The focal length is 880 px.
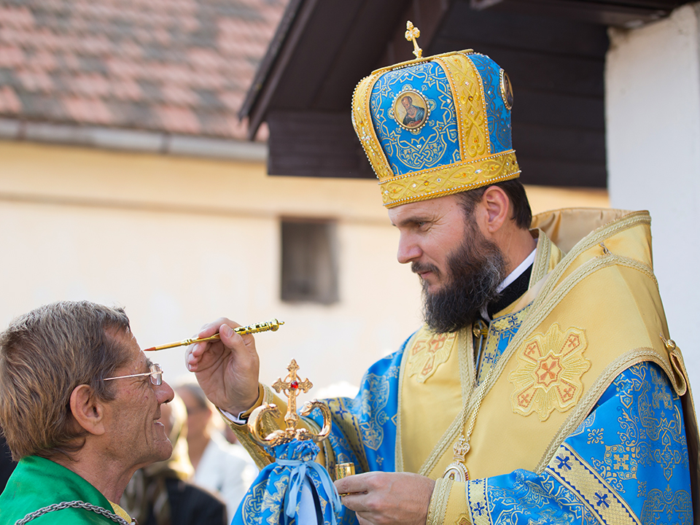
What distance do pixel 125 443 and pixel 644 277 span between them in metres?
1.83

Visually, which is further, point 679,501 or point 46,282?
point 46,282

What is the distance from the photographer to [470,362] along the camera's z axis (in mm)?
3287

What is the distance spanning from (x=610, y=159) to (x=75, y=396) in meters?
3.05

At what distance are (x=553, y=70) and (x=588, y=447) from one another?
2712 mm

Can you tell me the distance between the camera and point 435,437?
3.27 m

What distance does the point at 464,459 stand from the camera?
3071 millimetres

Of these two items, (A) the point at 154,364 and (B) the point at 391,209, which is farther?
(B) the point at 391,209

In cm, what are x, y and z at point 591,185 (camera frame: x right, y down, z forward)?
(159, -51, 582)

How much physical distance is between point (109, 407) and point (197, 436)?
3789 mm

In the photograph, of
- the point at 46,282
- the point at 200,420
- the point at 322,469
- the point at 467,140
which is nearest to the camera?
the point at 322,469

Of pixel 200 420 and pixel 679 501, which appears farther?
pixel 200 420

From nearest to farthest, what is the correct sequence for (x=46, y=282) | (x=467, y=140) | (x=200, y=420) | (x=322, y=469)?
(x=322, y=469), (x=467, y=140), (x=200, y=420), (x=46, y=282)

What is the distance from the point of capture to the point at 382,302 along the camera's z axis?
9.59m

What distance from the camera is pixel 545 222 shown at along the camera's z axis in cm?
360

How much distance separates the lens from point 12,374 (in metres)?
2.47

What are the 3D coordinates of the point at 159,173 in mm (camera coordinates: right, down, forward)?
(-1921, -893, 8837)

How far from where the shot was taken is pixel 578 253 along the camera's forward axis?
3186mm

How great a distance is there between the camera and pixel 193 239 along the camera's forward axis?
8990 millimetres

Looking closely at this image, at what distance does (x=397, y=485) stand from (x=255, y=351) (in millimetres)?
820

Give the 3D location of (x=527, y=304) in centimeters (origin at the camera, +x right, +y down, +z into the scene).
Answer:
(64, 15, 321)

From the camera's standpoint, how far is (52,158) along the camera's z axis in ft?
28.0

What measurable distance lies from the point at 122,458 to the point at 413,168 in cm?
144
